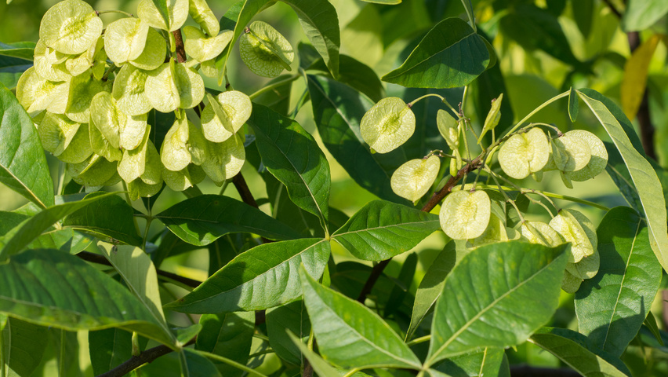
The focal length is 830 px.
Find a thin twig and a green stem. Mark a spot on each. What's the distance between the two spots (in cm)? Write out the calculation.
Thin twig: pixel (160, 272), depth ≈ 36.0 cm
Green stem: pixel (274, 86), depth ≈ 38.5 cm
Gap across the image ≈ 9.6 cm
Depth gap = 38.5 − 36.0 = 2.5 cm
Distance = √(gap across the image² + depth gap²) = √(9.6² + 2.5²) = 9.9 cm
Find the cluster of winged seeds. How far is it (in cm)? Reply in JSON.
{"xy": [515, 163], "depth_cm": 29.9}
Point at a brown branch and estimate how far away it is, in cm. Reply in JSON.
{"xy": [425, 208], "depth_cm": 32.5}
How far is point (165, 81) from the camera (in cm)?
29.7
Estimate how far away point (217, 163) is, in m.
0.31
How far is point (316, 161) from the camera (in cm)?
33.0
